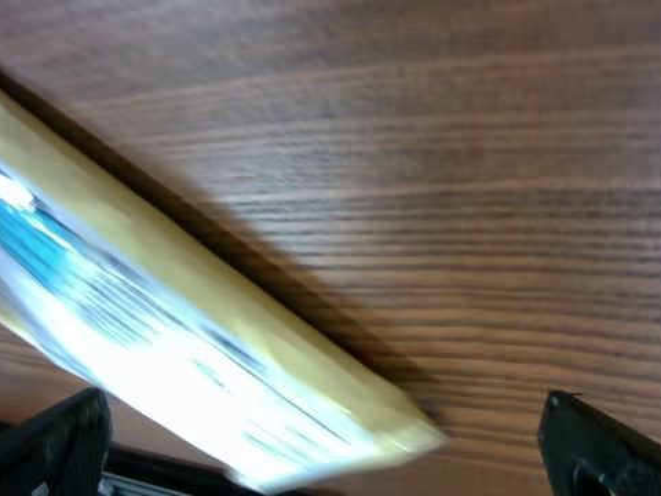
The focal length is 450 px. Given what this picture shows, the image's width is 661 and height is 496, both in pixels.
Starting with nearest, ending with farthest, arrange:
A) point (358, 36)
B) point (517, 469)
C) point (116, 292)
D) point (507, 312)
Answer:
point (358, 36)
point (507, 312)
point (116, 292)
point (517, 469)

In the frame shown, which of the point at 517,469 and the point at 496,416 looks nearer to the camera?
the point at 496,416

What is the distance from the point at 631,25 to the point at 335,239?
0.290 ft

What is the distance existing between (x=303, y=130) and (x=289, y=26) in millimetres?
26

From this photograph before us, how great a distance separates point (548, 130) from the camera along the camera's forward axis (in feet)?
0.33

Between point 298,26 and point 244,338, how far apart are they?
99 millimetres

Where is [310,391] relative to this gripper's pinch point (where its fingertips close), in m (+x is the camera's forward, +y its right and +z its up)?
(0.065, -0.006, -0.017)

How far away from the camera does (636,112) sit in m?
0.09

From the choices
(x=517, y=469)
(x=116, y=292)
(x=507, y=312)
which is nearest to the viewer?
(x=507, y=312)

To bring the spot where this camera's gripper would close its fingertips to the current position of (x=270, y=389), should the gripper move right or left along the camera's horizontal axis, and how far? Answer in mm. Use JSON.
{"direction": "left", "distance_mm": 21}

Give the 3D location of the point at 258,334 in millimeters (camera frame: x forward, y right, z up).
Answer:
(154, -25, -30)

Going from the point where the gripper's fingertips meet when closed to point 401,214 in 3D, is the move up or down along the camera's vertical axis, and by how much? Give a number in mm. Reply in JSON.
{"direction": "up", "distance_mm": 44}

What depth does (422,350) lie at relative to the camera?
0.533ft

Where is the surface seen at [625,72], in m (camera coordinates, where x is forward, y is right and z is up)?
(0.089, 0.059, 0.035)

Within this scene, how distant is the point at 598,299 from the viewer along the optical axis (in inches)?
4.95

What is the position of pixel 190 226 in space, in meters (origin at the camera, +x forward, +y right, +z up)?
(0.159, -0.050, 0.008)

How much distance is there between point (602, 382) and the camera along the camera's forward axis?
145 millimetres

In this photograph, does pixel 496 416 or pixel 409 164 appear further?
pixel 496 416

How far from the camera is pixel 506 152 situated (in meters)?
0.11

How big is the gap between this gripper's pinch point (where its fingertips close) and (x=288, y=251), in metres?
0.07

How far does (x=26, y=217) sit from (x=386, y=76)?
131 mm

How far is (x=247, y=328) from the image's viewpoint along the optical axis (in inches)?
6.03

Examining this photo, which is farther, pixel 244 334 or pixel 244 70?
pixel 244 334

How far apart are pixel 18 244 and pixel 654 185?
20.0cm

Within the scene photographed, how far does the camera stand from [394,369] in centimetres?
17.5

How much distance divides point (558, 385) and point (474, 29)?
4.71 inches

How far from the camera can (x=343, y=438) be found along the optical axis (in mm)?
173
